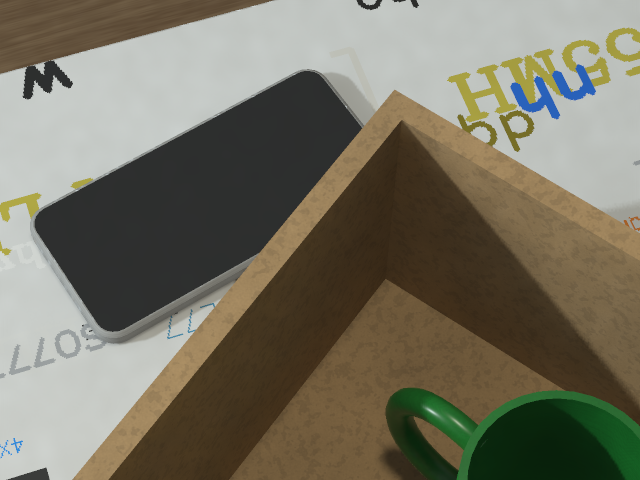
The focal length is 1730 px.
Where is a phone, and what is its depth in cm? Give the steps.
Pixel: (192, 206)
Edges: (63, 285), (359, 121)
Apparent size = √((359 − 63)² + (285 − 121)²) = 338 px
Real size ≈ 14.2 cm
Distance = focal length × real size ÷ apparent size = 1730 × 14.2 ÷ 338 = 72.7 cm
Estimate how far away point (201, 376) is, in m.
0.552
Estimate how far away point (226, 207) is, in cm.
70.2
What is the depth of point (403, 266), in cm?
67.5
